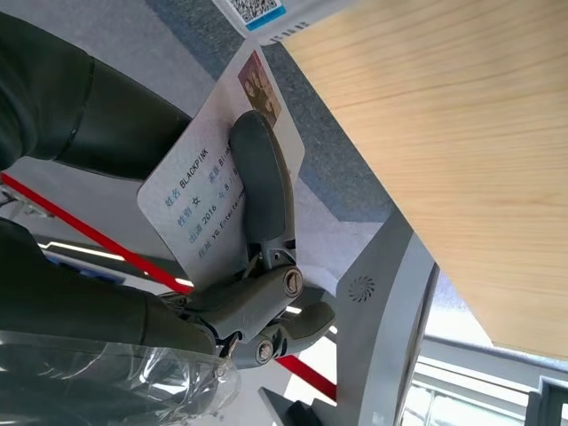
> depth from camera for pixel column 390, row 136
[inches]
That's 8.9in.
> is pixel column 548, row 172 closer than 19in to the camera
Yep
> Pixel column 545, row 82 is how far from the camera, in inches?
Approximately 6.6in.
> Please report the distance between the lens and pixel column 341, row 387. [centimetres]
About 110.9cm.
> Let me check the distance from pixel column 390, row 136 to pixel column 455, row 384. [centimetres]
Around 407.4cm, point to point.
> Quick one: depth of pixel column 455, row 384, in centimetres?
I'd say 361.4cm.
